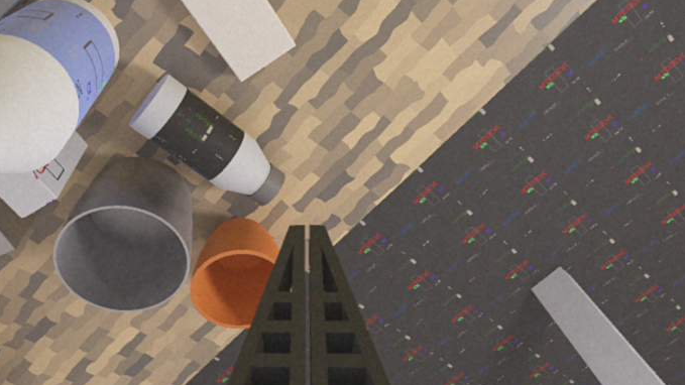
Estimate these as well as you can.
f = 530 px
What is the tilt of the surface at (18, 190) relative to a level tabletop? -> 0 deg
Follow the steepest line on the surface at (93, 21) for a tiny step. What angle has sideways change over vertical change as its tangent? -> 0 deg
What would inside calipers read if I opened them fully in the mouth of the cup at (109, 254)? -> 8.2 centimetres
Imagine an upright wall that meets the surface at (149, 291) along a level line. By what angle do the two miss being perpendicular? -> 89 deg
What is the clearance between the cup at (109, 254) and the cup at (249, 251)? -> 0.7 centimetres
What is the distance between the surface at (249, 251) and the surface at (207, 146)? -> 7.9 centimetres
